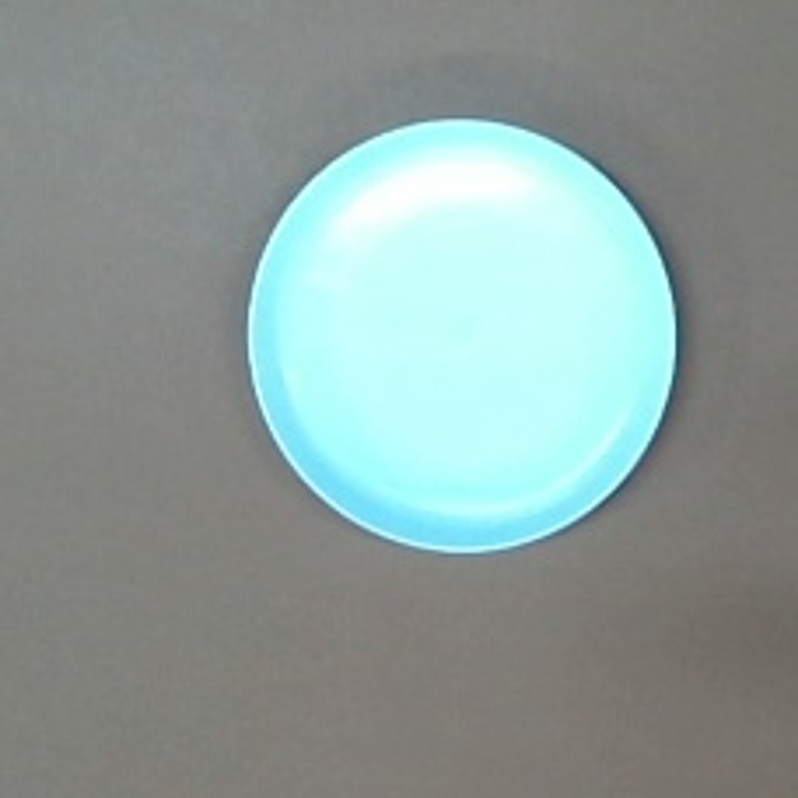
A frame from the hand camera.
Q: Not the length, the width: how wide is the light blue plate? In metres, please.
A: About 0.184 m, judging by the image.
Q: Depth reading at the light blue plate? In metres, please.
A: Depth: 0.597 m.
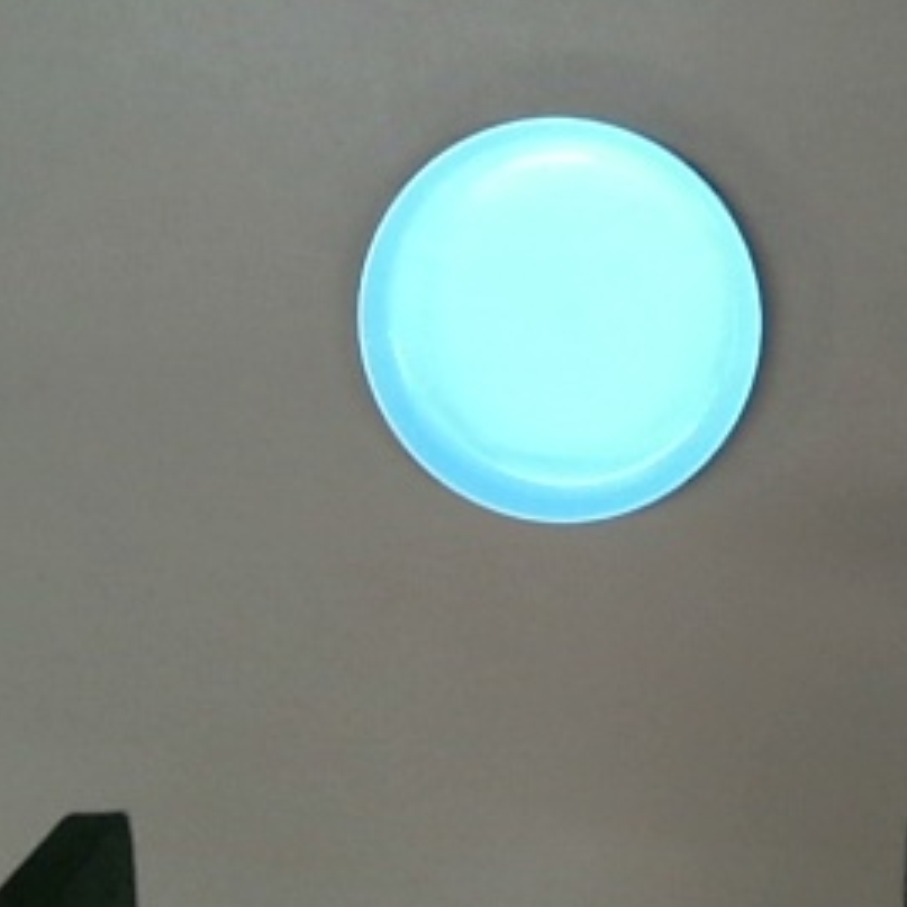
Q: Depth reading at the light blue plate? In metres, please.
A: Depth: 0.607 m.
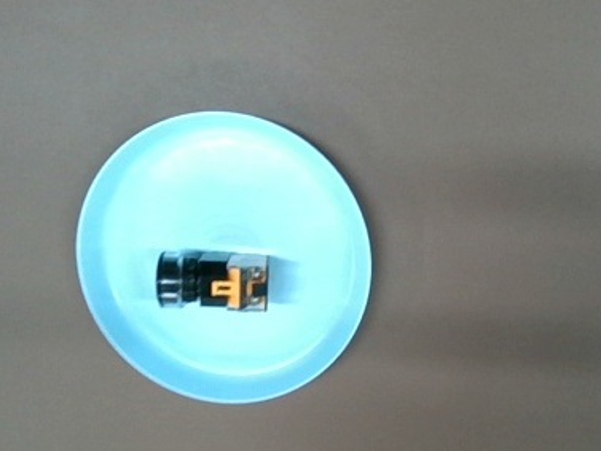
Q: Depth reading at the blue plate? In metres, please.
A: Depth: 0.383 m.
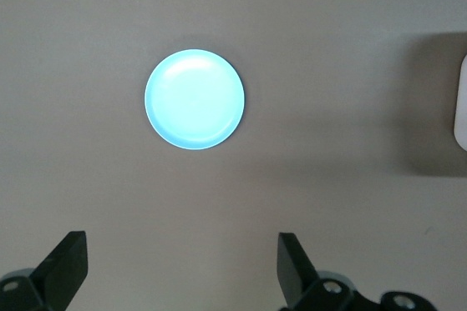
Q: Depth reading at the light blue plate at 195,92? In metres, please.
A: Depth: 0.610 m.
